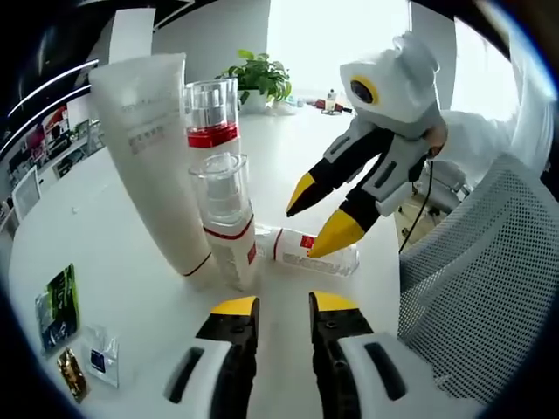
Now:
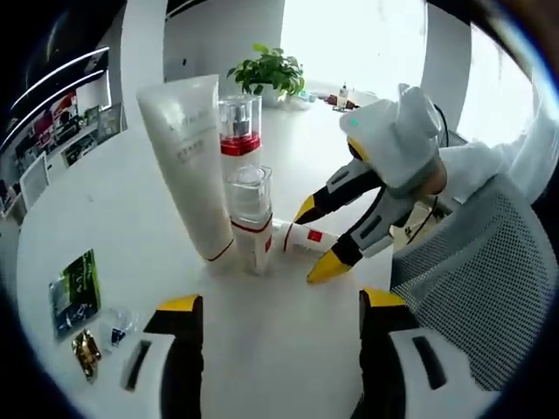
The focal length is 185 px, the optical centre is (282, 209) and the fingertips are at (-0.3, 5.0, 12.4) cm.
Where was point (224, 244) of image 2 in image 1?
[199, 257]
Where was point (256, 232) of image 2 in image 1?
[234, 239]
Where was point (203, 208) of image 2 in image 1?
[167, 210]
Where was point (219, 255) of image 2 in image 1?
[195, 270]
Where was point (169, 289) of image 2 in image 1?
[148, 307]
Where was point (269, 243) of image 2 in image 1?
[253, 252]
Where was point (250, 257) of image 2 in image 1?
[230, 271]
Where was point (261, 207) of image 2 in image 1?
[238, 205]
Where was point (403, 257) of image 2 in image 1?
[412, 258]
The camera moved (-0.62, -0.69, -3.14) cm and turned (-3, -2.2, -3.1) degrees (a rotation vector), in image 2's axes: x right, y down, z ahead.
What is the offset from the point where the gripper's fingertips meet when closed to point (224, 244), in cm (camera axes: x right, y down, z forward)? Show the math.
Same point in image 1: (199, 257)
Lens distortion: too large to triangulate
Depth by eye: about 17.3 cm
Right of the camera: about -5.8 cm
Down from the camera: about 3.5 cm
Offset = (right, down, depth) - fingertips = (-5.8, 3.5, 17.3) - (-0.3, 5.0, 12.4) = (-5.5, -1.5, 4.9) cm
Between the fingers? no
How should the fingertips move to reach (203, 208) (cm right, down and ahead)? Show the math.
Same point in image 1: (167, 210)
Lens distortion: too large to triangulate
Depth by eye: about 13.0 cm
Right of the camera: about -6.0 cm
Down from the camera: about -0.1 cm
Offset = (right, down, depth) - fingertips = (-6.0, -0.1, 13.0) - (-0.3, 5.0, 12.4) = (-5.7, -5.1, 0.6) cm
Between the fingers? no
